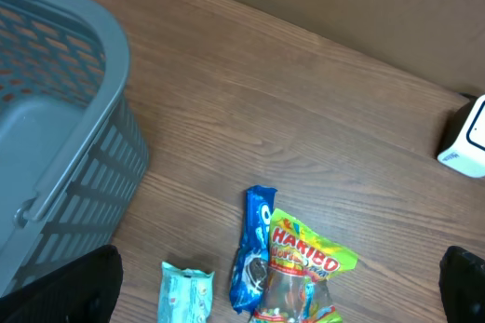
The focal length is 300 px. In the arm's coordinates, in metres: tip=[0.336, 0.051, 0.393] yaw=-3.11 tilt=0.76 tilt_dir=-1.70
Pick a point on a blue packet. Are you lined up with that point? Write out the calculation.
Blue packet: pixel (249, 273)
Spot straight below the gripper: (236, 250)
Error right in the image ≈ 0.020 m
Error up in the image ≈ -0.031 m
Image right, in the arm's axes = (cos(yaw), sin(yaw)) = (cos(-3.11), sin(-3.11)) = (-1.000, -0.032)
Image up, in the arm's axes = (-sin(yaw), cos(yaw)) = (0.032, -1.000)
Move = error right · image right + error up · image up = 0.020 · (-1.000, -0.032) + (-0.031) · (0.032, -1.000) = (-0.021, 0.030) m
New position = tip + move = (0.336, 0.051) + (-0.021, 0.030) = (0.315, 0.081) m
Distance to move = √((-0.021)² + 0.030²) = 0.037 m
Lined up (within 0.02 m)? 0.037 ≥ 0.02, so no
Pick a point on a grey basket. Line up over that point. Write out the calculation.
Grey basket: pixel (63, 156)
Spot straight below the gripper: (236, 250)
Error right in the image ≈ -0.138 m
Error up in the image ≈ 0.066 m
Image right, in the arm's axes = (cos(yaw), sin(yaw)) = (cos(-3.11), sin(-3.11)) = (-1.000, -0.032)
Image up, in the arm's axes = (-sin(yaw), cos(yaw)) = (0.032, -1.000)
Move = error right · image right + error up · image up = -0.138 · (-1.000, -0.032) + 0.066 · (0.032, -1.000) = (0.140, -0.062) m
New position = tip + move = (0.336, 0.051) + (0.140, -0.062) = (0.476, -0.011) m
Distance to move = √(0.140² + (-0.062)²) = 0.153 m
Lined up before moving (within 0.02 m)? 0.153 ≥ 0.02, so no
